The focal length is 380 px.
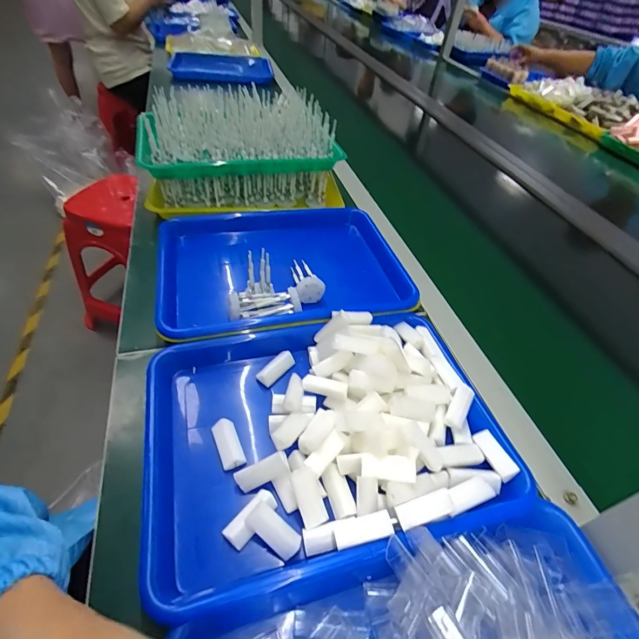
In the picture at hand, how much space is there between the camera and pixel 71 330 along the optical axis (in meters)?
1.284

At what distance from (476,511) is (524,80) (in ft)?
5.287

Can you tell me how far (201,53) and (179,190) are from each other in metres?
0.885

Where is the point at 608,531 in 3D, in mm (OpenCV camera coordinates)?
(230, 168, 300)

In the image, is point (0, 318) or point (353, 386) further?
point (0, 318)

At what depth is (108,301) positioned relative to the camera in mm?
1261

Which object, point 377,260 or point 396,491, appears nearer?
point 396,491

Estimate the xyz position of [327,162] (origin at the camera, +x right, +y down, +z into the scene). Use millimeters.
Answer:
(14, -262, 630)

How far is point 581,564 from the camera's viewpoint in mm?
297

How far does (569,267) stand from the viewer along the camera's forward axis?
172.5 centimetres

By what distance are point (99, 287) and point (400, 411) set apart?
1.200 meters

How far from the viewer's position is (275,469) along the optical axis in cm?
33.4

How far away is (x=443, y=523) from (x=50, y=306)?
1447 mm

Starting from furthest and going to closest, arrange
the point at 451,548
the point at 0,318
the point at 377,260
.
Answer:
1. the point at 0,318
2. the point at 377,260
3. the point at 451,548

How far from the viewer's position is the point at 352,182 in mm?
685

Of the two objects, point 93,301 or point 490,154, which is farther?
point 490,154

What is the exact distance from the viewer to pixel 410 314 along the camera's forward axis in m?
0.483

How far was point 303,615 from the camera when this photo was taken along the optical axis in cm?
28.2

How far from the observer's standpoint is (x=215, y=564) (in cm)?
29.6

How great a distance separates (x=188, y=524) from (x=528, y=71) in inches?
68.97

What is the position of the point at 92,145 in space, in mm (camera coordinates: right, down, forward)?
(-963, -738, 1605)

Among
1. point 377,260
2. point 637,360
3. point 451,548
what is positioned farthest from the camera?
point 637,360

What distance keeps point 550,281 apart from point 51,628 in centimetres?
209.4
